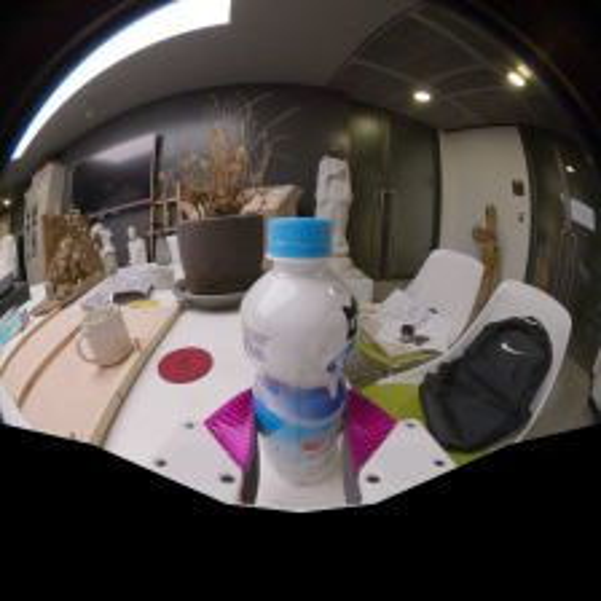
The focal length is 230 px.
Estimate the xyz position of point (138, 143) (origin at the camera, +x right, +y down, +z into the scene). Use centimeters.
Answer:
(-192.4, -182.8, 171.0)

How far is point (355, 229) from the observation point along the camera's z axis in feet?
9.889

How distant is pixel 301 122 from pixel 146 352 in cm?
290.8

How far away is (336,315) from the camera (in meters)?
0.087

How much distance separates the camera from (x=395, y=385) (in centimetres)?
67.6

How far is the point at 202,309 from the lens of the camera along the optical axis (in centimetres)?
50.7

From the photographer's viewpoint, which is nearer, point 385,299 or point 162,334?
point 162,334

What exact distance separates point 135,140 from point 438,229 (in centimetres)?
461.6

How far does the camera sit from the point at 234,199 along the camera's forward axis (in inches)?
19.93

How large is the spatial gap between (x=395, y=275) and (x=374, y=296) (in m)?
0.881

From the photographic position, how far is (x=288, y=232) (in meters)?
0.084

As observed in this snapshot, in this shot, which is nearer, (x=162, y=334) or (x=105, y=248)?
(x=162, y=334)

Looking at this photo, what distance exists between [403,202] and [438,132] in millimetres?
1701

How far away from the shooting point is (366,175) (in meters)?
2.764

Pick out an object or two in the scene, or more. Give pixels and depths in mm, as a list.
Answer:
- blue cap (301, 240): 84 mm
- table (167, 409): 228 mm
- bottle (299, 350): 83 mm
- red coaster (183, 363): 317 mm
- mug (105, 336): 263 mm

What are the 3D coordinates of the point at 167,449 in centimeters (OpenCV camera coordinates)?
(-5.4, 6.1, 6.8)

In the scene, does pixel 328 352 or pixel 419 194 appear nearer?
pixel 328 352

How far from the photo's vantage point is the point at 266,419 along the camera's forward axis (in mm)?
106
